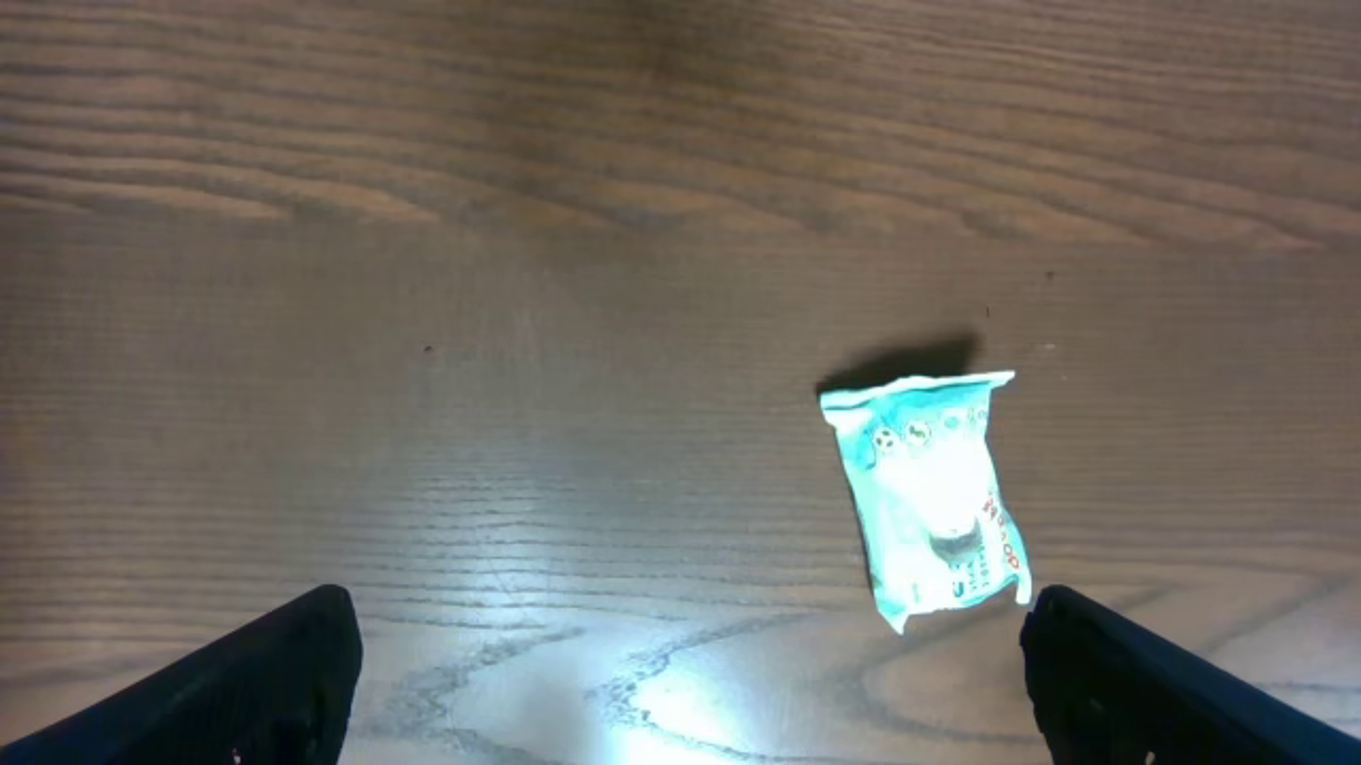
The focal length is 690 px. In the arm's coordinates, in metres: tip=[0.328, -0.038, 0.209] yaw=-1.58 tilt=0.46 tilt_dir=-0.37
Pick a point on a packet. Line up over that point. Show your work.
Packet: at (943, 538)
Where the gripper would land: (599, 445)
Offset right in the picture ≈ 0.156 m
Offset up in the picture ≈ -0.044 m
Picture right, in the arm's axes = (cos(yaw), sin(yaw)) = (cos(-1.58), sin(-1.58)) = (-0.009, -1.000)
Picture up, in the arm's axes = (-sin(yaw), cos(yaw)) = (1.000, -0.009)
Move = offset right * picture right + offset up * picture up = 0.156 * (-0.009, -1.000) + (-0.044) * (1.000, -0.009) = (-0.045, -0.156) m
Goal = tip + move = (0.328, -0.038) + (-0.045, -0.156) = (0.283, -0.194) m
Length of the move = sqrt((-0.045)^2 + (-0.156)^2) = 0.162 m
Lined up before moving (within 0.02 m)? 0.162 >= 0.02, so no
